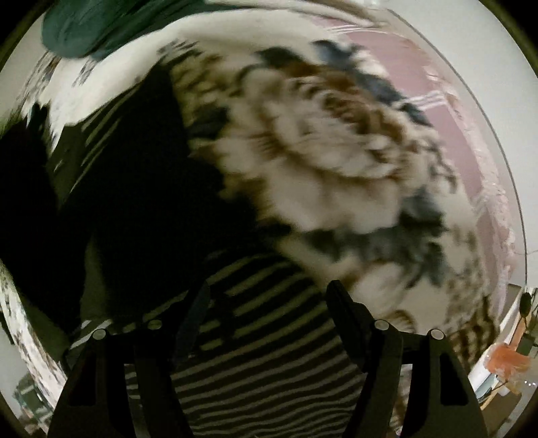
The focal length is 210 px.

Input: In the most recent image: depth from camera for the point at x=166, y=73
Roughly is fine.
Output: 20 cm
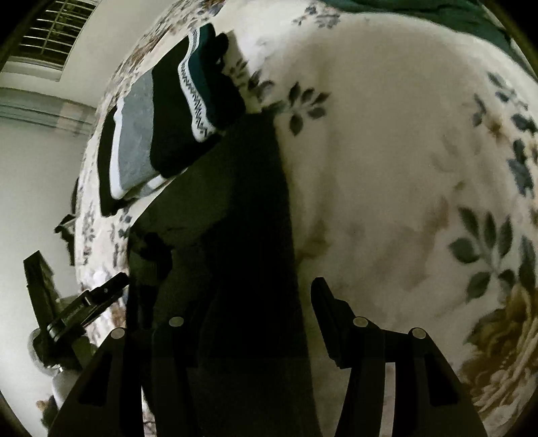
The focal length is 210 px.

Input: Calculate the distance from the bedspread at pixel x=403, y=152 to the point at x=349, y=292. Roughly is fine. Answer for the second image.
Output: 12 cm
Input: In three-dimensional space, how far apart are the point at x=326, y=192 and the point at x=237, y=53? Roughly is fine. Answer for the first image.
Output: 22 cm
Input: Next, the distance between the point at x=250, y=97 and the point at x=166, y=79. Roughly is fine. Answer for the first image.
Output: 13 cm
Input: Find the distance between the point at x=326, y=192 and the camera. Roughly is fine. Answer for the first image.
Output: 19 cm
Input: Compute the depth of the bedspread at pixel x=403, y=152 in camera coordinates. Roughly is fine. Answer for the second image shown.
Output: 13 cm
